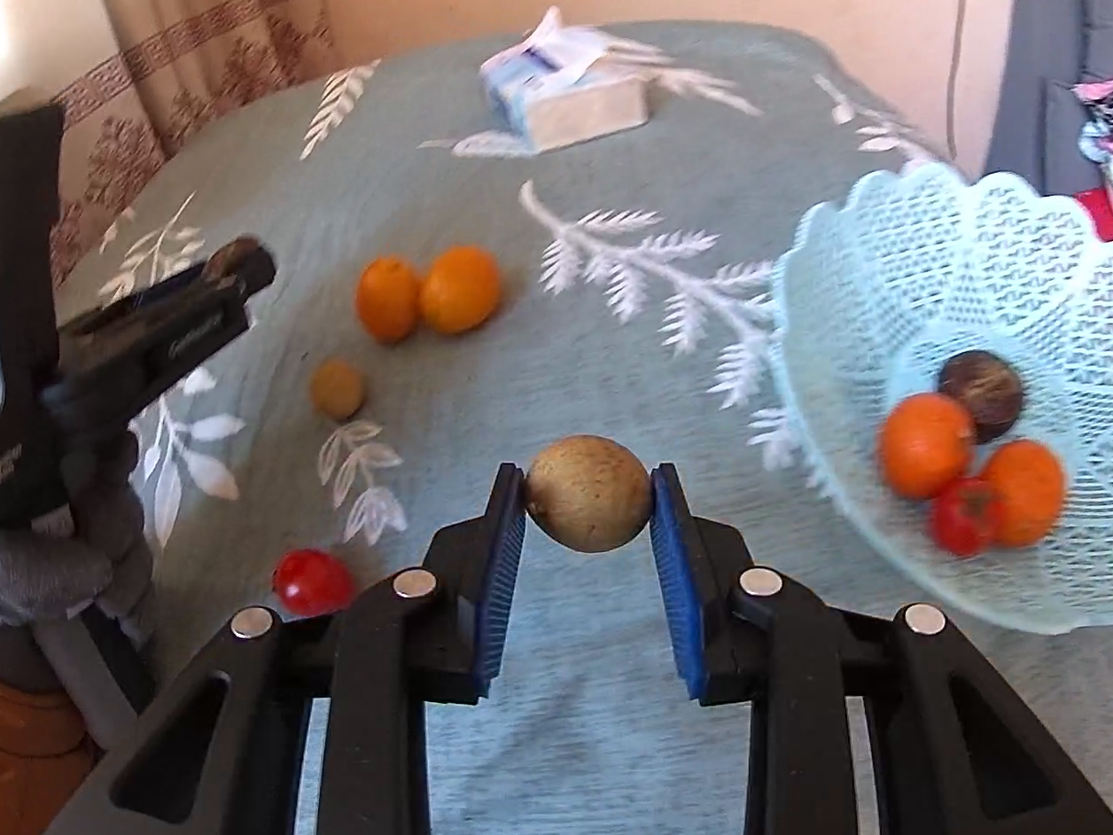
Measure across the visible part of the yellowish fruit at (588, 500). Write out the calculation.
Physical size ≈ 2.7 cm
Edge pixels: (588, 435), (588, 552)
Size in the image = 552 - 435 = 117 px
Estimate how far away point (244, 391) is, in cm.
25.4
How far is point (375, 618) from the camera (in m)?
0.070
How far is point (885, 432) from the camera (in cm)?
17.3
